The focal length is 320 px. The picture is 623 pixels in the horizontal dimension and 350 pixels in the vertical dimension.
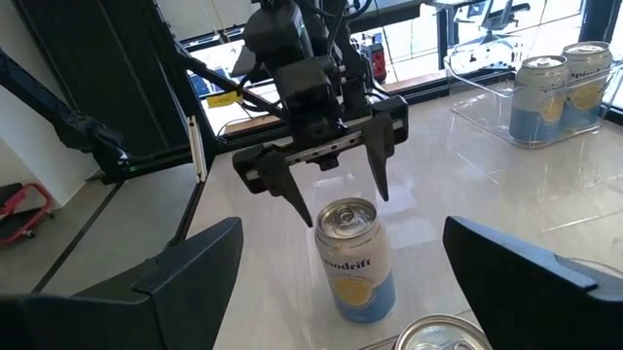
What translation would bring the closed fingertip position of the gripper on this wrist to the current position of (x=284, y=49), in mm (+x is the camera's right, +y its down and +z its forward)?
(-42, -142, 198)

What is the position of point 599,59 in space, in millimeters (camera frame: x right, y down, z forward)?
(399, -165, 444)

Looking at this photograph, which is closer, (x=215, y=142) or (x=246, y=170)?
(x=246, y=170)

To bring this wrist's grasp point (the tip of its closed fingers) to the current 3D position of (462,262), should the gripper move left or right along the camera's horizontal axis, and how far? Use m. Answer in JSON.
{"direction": "right", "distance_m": 0.034}

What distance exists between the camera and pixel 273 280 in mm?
402

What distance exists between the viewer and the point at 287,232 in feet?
1.547

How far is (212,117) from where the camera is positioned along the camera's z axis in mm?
733

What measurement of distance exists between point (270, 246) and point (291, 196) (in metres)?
0.189

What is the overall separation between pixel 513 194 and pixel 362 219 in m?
0.277

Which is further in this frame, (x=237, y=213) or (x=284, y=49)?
(x=237, y=213)

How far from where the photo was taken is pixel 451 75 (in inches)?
28.70

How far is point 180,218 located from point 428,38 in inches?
111.48

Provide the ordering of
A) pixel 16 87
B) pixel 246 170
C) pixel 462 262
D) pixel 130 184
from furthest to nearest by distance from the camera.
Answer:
pixel 130 184, pixel 16 87, pixel 246 170, pixel 462 262

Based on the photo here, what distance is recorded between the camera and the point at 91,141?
26.85 inches

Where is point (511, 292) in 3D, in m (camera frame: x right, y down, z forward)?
(0.047, 0.028, 0.076)

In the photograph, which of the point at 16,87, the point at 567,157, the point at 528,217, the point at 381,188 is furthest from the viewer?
the point at 16,87

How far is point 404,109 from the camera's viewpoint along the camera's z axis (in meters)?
0.306

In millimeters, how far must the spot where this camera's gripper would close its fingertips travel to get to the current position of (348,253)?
166

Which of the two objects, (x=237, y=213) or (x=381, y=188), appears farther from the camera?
(x=237, y=213)

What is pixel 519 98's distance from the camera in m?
0.487

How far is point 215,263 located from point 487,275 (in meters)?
0.073

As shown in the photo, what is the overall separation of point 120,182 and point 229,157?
32.1 cm

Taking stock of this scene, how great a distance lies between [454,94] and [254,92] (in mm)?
470

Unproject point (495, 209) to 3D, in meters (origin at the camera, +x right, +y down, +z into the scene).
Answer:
(0.235, 0.044, 0.415)

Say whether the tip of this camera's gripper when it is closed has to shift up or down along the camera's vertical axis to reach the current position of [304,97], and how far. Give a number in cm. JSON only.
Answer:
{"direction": "up", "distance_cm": 9.1}

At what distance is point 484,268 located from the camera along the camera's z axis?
0.279ft

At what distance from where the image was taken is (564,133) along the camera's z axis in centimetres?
49.5
